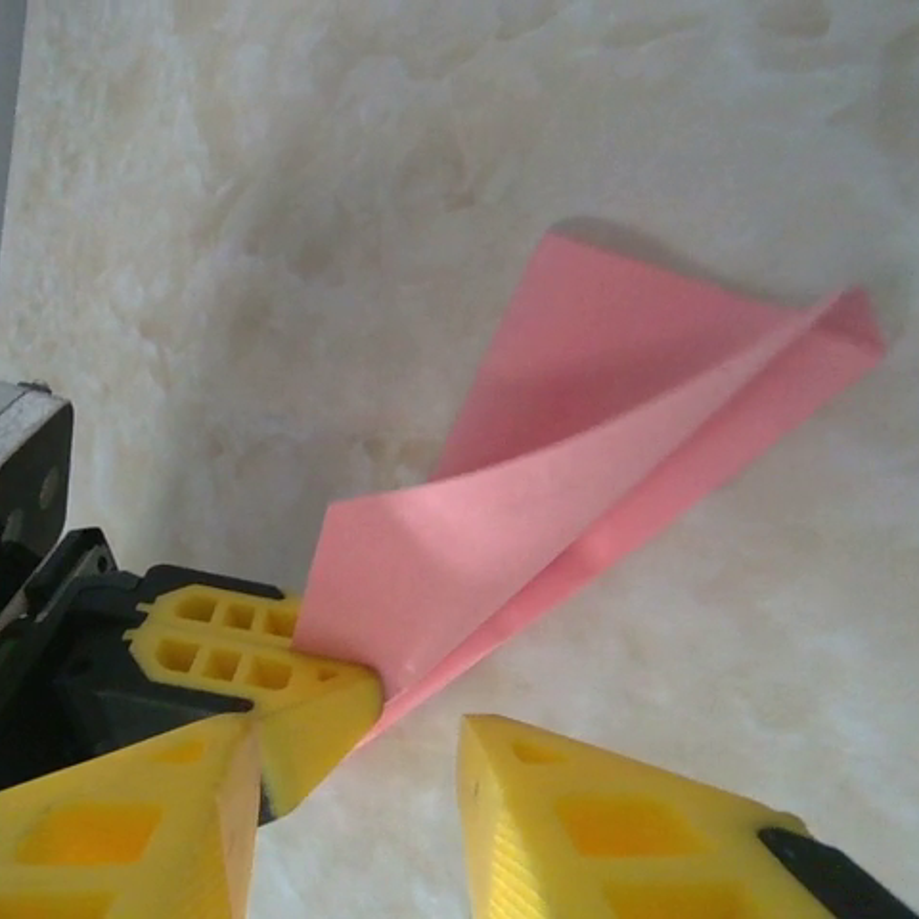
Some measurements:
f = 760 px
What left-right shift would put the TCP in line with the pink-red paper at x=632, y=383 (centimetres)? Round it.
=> 6 cm to the right
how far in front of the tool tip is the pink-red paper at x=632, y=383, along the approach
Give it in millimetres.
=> about 89 mm
